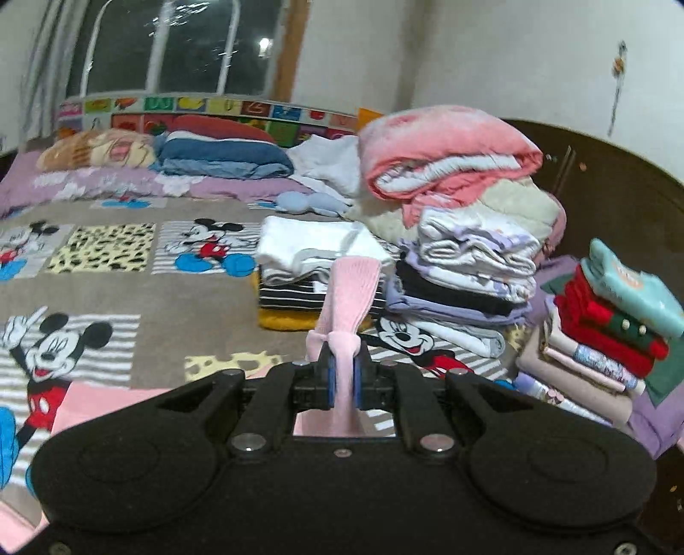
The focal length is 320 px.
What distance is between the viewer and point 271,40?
1.347m

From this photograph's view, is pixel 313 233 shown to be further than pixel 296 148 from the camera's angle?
No

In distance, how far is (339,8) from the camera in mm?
1337

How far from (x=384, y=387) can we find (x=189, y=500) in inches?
2.63

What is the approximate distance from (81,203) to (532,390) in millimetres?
1381

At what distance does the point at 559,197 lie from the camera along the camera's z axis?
2.946 feet

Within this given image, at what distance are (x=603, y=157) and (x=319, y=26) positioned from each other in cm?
153.8

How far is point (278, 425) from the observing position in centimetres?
6.6

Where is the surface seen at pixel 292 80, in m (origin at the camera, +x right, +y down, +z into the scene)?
(-0.279, -1.051, 1.472)

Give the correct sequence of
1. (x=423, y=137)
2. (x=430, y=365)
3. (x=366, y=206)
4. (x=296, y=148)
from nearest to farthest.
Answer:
1. (x=430, y=365)
2. (x=423, y=137)
3. (x=366, y=206)
4. (x=296, y=148)

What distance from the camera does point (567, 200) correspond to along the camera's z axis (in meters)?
0.871

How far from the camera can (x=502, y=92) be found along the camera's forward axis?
45.11 inches

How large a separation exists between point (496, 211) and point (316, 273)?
61.8 cm

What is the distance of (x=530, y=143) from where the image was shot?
0.840 m

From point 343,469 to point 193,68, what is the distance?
5.805 ft

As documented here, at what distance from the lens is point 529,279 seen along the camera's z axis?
493 millimetres

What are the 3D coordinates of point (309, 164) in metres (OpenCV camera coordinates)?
(-0.152, -0.490, 1.355)

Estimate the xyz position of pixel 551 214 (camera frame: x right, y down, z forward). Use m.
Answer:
(0.611, -0.176, 0.780)

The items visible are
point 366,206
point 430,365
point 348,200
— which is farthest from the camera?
point 348,200

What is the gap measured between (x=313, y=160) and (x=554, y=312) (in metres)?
1.207

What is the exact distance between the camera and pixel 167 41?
1.090 metres

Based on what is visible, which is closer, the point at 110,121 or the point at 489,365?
the point at 489,365

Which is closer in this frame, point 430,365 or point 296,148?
point 430,365
